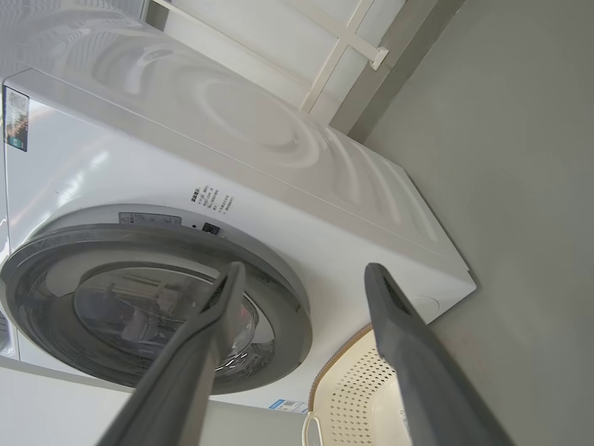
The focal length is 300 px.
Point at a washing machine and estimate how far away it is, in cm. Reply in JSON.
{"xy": [117, 171], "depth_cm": 33.2}
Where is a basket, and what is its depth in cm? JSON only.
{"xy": [357, 412], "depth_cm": 59.8}
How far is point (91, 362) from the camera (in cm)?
54.2
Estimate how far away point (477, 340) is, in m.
0.469
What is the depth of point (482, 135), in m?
0.588
